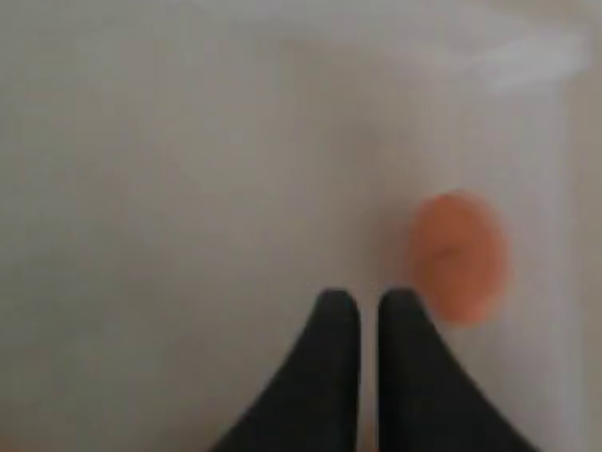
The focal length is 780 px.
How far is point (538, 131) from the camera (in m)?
0.40
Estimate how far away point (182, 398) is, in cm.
29.8
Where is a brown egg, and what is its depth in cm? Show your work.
Position in the image: (455, 240)
Opposite edges: (458, 192), (458, 323)
Apparent size = 323 − 192 = 131 px
Actual size ≈ 5.6 cm
Depth = focal length × actual size / apparent size = 780 × 5.6 / 131 = 33.3 cm
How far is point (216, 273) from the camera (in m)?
0.31
